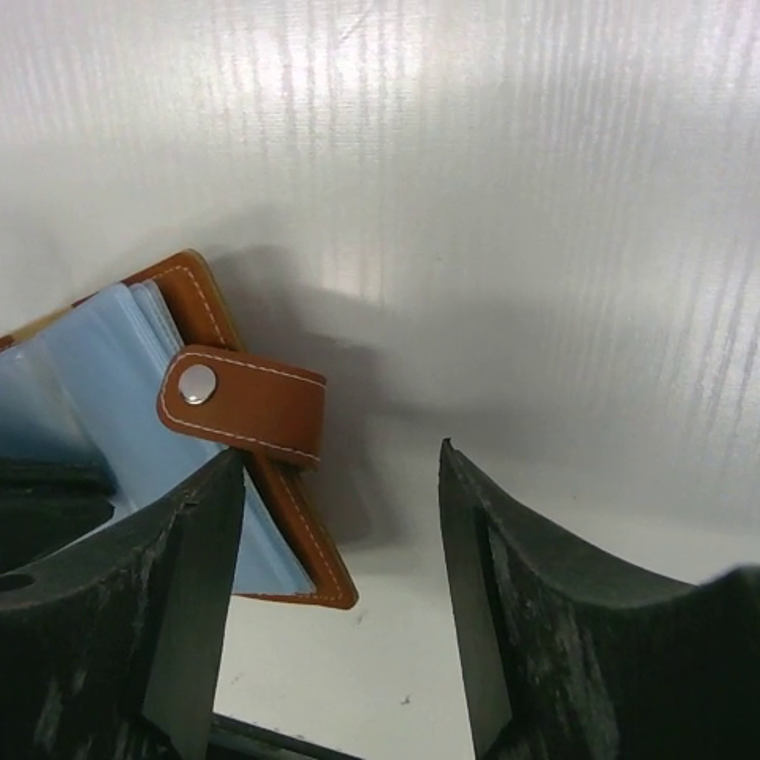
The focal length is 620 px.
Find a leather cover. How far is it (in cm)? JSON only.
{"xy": [263, 410], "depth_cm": 14.3}
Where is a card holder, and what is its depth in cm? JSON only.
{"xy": [84, 379], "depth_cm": 18.2}
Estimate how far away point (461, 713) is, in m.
0.202
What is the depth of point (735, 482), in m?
0.147
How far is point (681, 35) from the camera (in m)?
0.119
